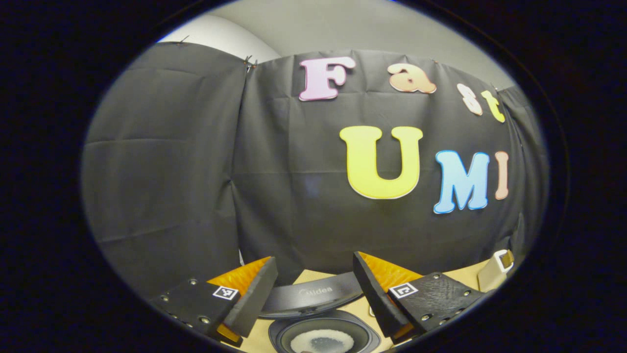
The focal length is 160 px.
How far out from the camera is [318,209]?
26.30 inches

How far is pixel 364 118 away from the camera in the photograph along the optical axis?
1.957 feet

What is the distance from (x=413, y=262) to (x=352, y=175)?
59.1 centimetres

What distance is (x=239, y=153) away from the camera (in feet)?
2.361

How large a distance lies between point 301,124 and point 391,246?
75.5cm

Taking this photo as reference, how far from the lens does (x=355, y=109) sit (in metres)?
0.601

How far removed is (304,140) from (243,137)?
1.058 feet

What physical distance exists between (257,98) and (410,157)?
81.4cm

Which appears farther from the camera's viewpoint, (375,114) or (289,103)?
(289,103)

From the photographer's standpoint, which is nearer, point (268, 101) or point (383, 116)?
point (383, 116)

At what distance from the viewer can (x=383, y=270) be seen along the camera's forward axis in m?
0.097

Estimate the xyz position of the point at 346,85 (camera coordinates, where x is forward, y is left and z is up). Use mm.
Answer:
(595, -151, 506)

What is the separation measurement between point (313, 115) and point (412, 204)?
0.620 metres

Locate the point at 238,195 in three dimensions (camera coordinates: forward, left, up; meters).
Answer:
(0.724, 0.382, -0.083)

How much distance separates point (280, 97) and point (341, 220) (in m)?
0.727

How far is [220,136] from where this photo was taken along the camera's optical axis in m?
0.643

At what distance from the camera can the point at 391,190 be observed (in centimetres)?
57.8

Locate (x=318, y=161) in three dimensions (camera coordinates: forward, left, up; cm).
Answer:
(65.9, -1.9, 9.6)

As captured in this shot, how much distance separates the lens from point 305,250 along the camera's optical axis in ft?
2.319

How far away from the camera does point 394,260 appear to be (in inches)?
23.05
